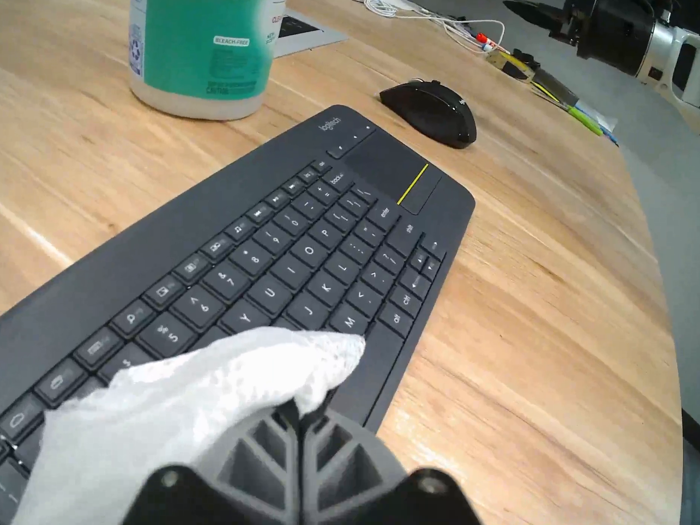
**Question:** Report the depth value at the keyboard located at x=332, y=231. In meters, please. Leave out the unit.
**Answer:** 0.198

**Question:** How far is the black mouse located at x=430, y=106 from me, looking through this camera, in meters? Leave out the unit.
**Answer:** 0.339

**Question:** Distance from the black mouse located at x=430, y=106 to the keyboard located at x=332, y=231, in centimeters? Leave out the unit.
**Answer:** 23.5

